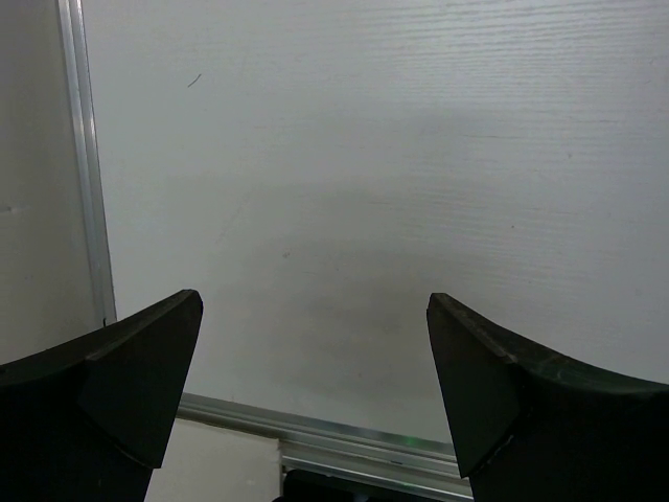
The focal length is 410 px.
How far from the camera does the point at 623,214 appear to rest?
0.236 meters

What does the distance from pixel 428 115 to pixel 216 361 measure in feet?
0.809

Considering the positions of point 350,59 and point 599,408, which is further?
point 350,59

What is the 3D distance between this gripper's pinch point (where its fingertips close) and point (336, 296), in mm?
147

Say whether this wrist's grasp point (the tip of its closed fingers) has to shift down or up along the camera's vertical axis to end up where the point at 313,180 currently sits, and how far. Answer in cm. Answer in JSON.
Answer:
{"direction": "up", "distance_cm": 6.7}

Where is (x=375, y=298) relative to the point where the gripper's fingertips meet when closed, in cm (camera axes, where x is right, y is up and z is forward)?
(4.0, -1.4, 13.9)

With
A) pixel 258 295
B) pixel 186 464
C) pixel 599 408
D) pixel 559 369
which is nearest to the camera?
pixel 599 408

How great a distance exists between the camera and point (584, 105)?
0.746 feet

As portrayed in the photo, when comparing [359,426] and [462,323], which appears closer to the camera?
[462,323]

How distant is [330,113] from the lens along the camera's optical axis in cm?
26.4

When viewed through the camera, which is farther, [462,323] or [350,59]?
[350,59]

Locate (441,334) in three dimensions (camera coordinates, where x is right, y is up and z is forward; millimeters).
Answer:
(37, -25, 131)

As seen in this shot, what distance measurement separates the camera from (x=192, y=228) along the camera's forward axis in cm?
31.2

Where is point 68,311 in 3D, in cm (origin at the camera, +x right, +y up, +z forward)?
(-24.1, -5.2, 38.0)

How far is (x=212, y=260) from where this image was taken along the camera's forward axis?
31.5 centimetres

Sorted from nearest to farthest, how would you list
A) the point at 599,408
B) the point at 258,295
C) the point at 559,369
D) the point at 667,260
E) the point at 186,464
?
1. the point at 599,408
2. the point at 559,369
3. the point at 667,260
4. the point at 258,295
5. the point at 186,464

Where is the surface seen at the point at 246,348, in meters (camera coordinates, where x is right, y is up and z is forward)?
(-0.064, -0.075, 0.327)

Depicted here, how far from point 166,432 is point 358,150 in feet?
0.657

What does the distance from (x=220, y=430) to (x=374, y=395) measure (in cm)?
13.9

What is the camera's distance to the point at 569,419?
62 mm

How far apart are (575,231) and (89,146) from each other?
35.9 centimetres

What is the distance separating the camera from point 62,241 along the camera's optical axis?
1.186 ft

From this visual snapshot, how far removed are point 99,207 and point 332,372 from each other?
0.232 meters

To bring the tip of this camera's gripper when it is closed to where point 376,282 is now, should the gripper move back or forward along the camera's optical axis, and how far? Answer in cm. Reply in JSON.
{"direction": "forward", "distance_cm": 13.6}

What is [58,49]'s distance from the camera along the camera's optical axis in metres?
0.314

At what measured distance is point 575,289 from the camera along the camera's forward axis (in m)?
0.253

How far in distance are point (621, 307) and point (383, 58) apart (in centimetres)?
21.1
